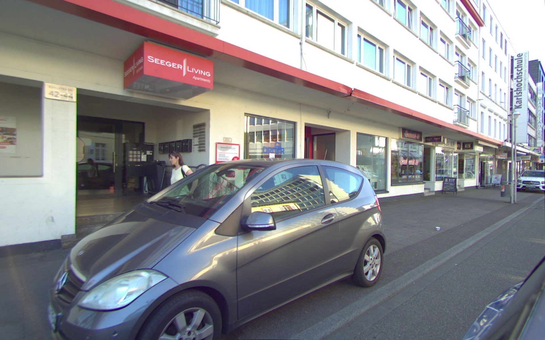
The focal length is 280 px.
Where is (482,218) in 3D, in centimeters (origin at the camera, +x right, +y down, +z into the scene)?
(654, 153, 865)

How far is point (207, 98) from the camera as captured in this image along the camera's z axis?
21.6ft

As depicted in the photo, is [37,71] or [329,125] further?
[329,125]

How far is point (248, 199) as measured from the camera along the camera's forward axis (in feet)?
13.6

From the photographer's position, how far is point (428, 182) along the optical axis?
16.9 m

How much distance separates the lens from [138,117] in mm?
8984

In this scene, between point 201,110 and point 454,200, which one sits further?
point 454,200

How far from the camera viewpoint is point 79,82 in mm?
4918

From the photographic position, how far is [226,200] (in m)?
3.92

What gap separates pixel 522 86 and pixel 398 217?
35.3 metres

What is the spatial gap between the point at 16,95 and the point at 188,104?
137 inches

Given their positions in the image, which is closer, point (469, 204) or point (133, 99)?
point (133, 99)

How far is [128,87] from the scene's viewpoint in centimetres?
535

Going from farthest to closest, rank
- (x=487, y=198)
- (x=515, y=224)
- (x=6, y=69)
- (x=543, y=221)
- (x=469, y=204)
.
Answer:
(x=487, y=198)
(x=469, y=204)
(x=543, y=221)
(x=515, y=224)
(x=6, y=69)

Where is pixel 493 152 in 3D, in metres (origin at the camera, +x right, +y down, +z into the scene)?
(21.44, -1.35, 26.87)

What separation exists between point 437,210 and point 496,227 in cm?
265

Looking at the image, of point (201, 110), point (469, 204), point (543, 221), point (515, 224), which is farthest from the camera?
point (469, 204)

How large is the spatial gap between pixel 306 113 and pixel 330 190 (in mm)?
5480

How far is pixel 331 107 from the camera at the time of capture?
9501 millimetres

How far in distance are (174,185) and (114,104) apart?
6.61 metres

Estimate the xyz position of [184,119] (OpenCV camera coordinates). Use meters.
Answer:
(-2.29, -1.24, 7.66)

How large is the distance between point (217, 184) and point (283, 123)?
6537mm

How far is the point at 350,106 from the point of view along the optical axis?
9.30 m
